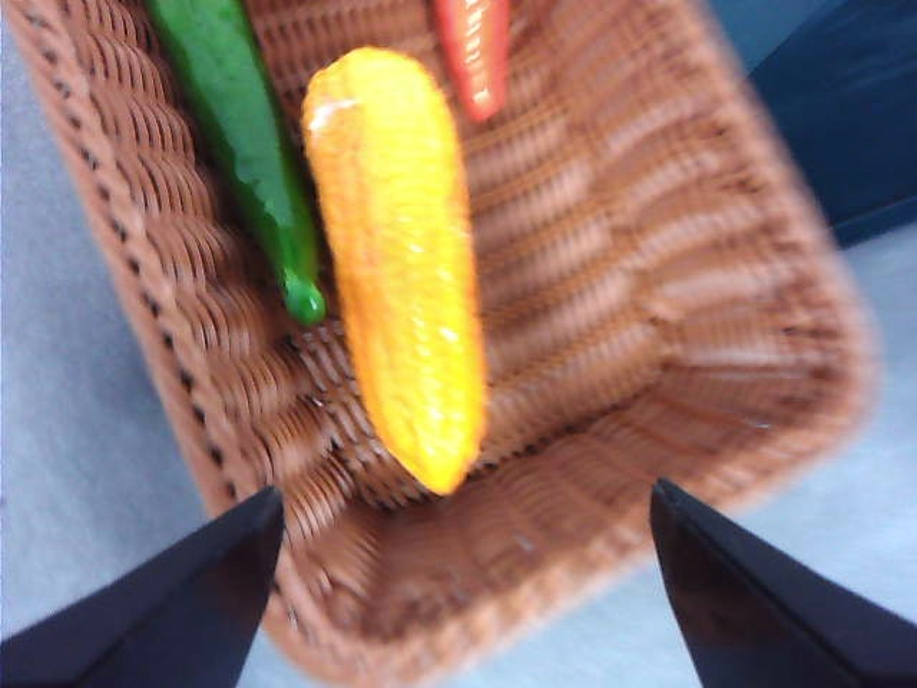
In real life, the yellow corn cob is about 5.5 inches long.
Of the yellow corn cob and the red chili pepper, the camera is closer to the yellow corn cob.
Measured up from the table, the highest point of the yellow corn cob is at 2.2 inches.
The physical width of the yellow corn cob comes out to 1.7 inches.
